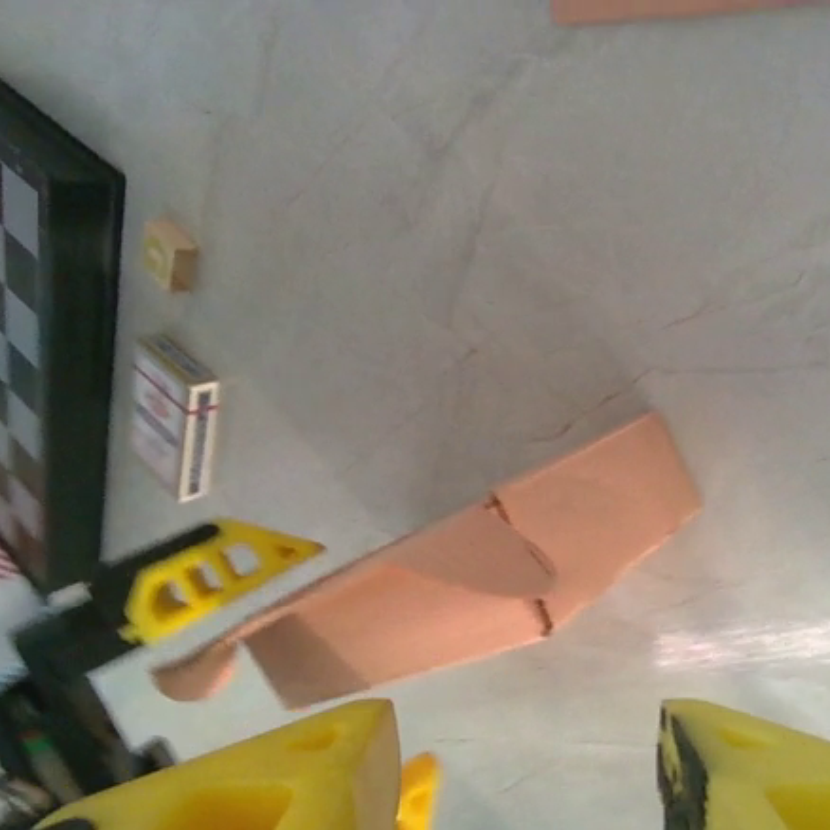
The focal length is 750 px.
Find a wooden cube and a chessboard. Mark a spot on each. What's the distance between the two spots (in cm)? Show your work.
Wooden cube: pixel (167, 254), depth ~ 40.8 cm
Chessboard: pixel (10, 323), depth ~ 48.7 cm
Gap across the image ~ 14.3 cm
Depth gap = 48.7 - 40.8 = 7.9 cm
Straight-line distance = sqrt(gap across the image**2 + depth gap**2) = sqrt(14.3**2 + 7.9**2) = 16.3 cm
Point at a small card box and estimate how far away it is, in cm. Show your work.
Pixel: (175, 419)
Opposite edges: (176, 342), (176, 497)
Apparent size = 497 - 342 = 155 px
Actual size ~ 9.7 cm
Distance = focal length * actual size / apparent size = 750 * 9.7 / 155 = 46.9 cm
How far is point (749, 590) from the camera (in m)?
0.274
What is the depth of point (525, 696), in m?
0.359
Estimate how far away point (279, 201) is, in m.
0.364
